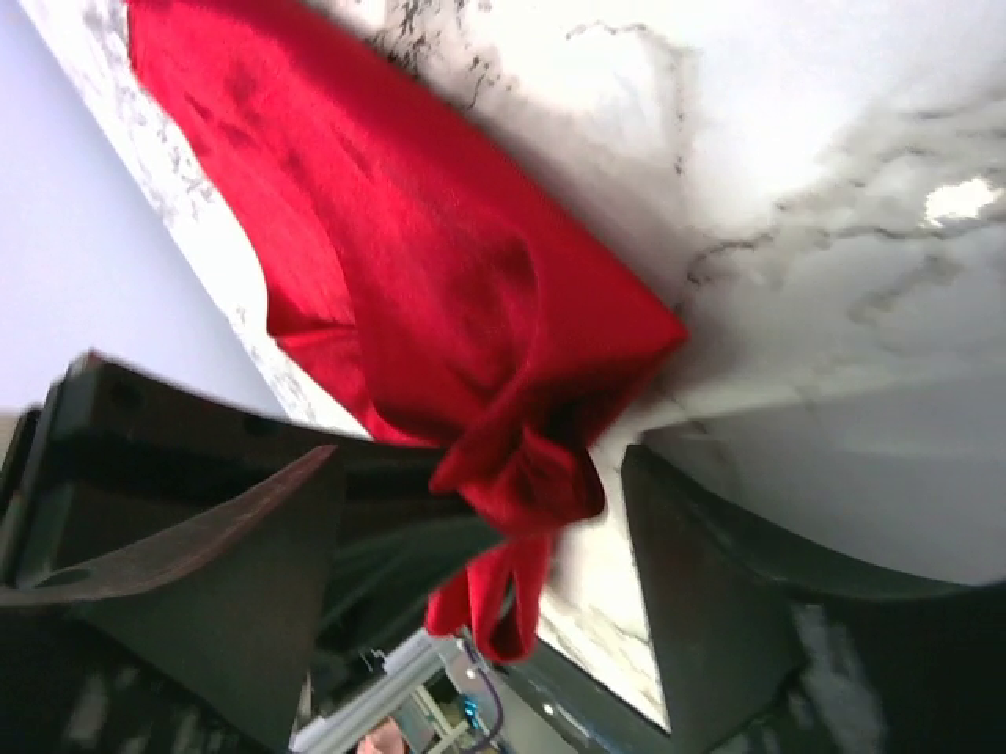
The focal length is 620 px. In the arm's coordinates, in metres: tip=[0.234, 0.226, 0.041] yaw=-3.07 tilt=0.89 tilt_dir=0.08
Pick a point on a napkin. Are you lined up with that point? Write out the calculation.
Napkin: pixel (425, 267)
Where the gripper would land if lowered straight down: (570, 400)
Offset right in the picture: about -0.049 m
Offset up in the picture: about 0.018 m
Picture right, in the arm's axes = (cos(yaw), sin(yaw)) = (cos(-3.07), sin(-3.07)) = (-0.997, -0.072)
Picture up, in the arm's axes = (-sin(yaw), cos(yaw)) = (0.072, -0.997)
Move = offset right * picture right + offset up * picture up = -0.049 * (-0.997, -0.072) + 0.018 * (0.072, -0.997) = (0.050, -0.014) m
Target = tip + move = (0.234, 0.226) + (0.050, -0.014) = (0.284, 0.212) m
Length of the move = sqrt(0.050^2 + (-0.014)^2) = 0.052 m
Lined up (within 0.02 m)? 0.052 >= 0.02, so no
